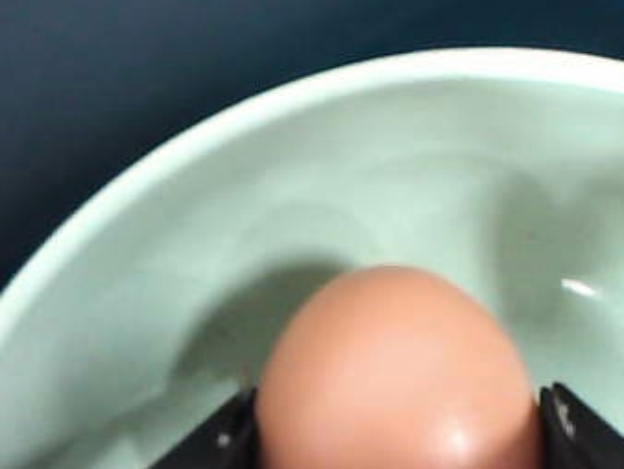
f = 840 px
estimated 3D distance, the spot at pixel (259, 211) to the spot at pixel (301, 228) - 1.0 cm
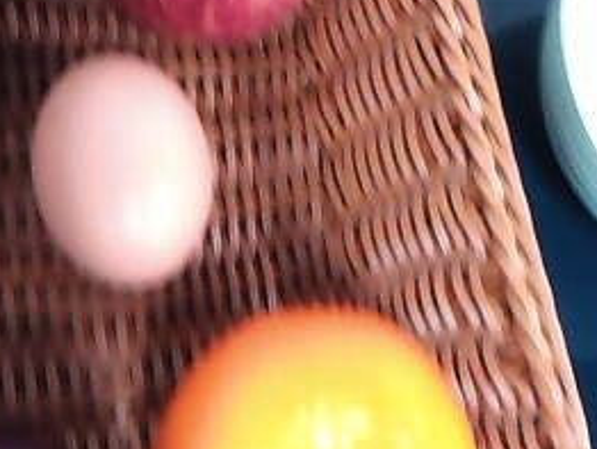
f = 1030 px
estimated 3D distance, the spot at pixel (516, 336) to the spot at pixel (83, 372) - 11.4 cm
